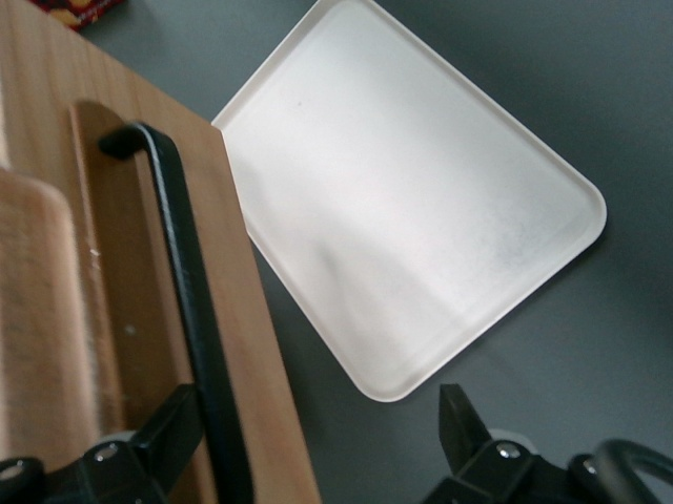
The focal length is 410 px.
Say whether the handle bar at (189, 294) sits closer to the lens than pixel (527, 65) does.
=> Yes
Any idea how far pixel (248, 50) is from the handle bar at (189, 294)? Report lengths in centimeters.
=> 43.9
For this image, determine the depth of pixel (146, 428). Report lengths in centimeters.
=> 11.1
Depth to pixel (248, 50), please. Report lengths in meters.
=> 0.499
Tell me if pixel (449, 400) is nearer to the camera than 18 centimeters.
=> Yes
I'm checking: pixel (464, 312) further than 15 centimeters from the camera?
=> Yes
